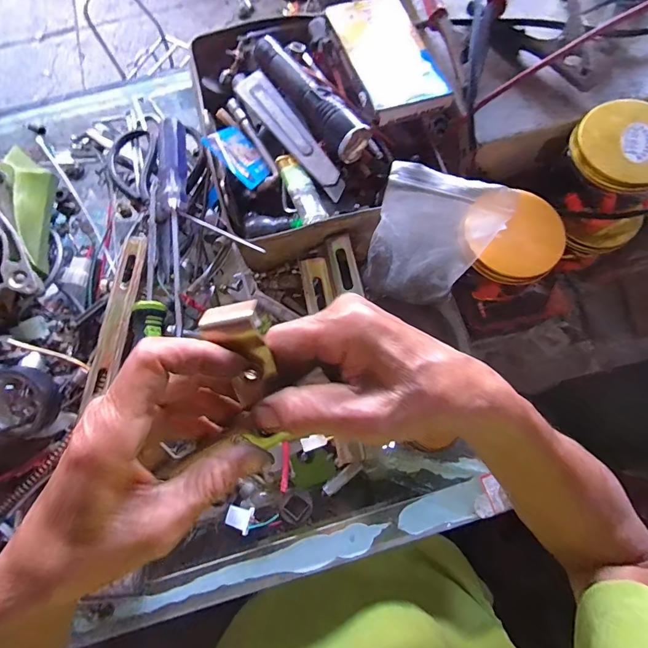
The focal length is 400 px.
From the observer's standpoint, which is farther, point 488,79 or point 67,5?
point 67,5

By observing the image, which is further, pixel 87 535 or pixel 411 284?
pixel 411 284

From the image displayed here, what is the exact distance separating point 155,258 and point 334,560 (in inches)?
12.14

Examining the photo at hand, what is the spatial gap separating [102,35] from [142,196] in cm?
197.9

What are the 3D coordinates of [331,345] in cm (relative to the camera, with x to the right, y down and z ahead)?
(0.4, 1.0, 18.8)

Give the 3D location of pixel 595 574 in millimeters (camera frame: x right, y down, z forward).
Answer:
(177, 164, 263)

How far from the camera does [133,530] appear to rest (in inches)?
6.80

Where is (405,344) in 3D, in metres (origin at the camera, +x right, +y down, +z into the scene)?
(0.038, 0.010, 0.189)

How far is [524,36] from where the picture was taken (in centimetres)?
36.7

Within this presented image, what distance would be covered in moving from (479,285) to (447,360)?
20.3 cm

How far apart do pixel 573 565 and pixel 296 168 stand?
1.243 ft

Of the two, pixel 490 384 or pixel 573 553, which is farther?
pixel 573 553

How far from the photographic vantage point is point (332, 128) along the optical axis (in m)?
0.35

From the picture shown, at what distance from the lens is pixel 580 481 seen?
0.24 meters

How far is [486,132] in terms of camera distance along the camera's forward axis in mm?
352

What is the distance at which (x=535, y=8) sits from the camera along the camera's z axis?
1.298 feet

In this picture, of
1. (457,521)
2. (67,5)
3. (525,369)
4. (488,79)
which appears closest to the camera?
(457,521)

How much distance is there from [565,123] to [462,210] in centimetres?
13.6

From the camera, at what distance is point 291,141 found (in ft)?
1.22

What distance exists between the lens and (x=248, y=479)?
1.109ft

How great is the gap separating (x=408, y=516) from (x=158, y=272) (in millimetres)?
308

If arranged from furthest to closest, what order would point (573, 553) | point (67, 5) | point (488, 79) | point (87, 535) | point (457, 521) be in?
point (67, 5) > point (488, 79) > point (457, 521) > point (573, 553) > point (87, 535)

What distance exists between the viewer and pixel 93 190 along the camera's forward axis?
0.43 m
